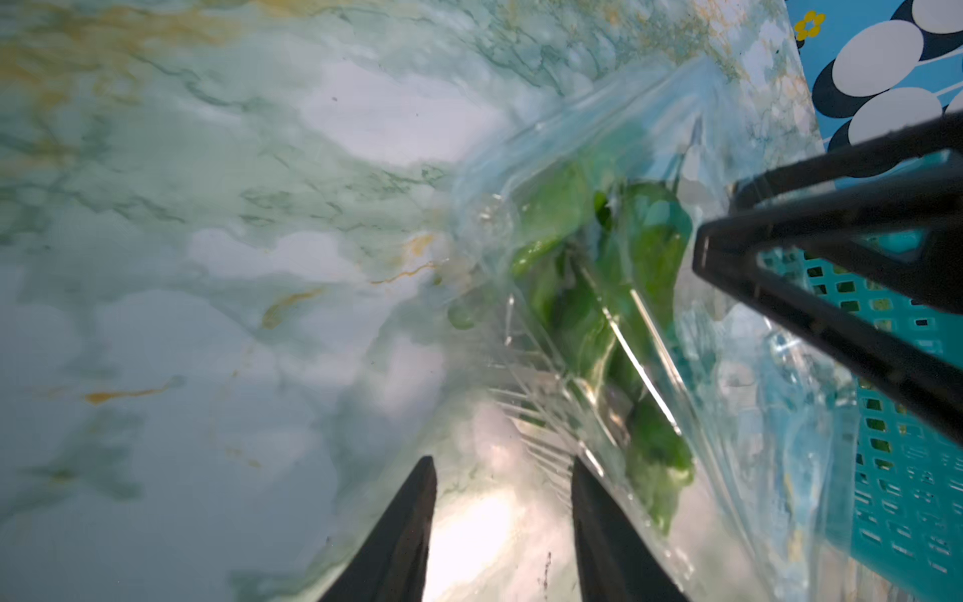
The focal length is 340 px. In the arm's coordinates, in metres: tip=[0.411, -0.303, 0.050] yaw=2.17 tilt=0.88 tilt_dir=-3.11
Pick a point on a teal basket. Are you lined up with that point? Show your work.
Teal basket: pixel (894, 444)
Spot straight below the gripper: (446, 449)
Offset right in the image ≈ 0.252 m
Offset up in the image ≈ -0.014 m
Image right, in the arm's axes = (cos(yaw), sin(yaw)) = (cos(2.17), sin(2.17)) = (-0.564, 0.826)
Image up, in the arm's axes = (-sin(yaw), cos(yaw)) = (-0.826, -0.564)
Move = offset right × image right + offset up × image up = 0.252 × (-0.564, 0.826) + (-0.014) × (-0.826, -0.564) = (-0.131, 0.216) m
New position = tip + move = (0.411, -0.303) + (-0.131, 0.216) = (0.280, -0.087) m
Distance to move = √((-0.131)² + 0.216²) = 0.253 m
Lined up (within 0.02 m)? 0.253 ≥ 0.02, so no
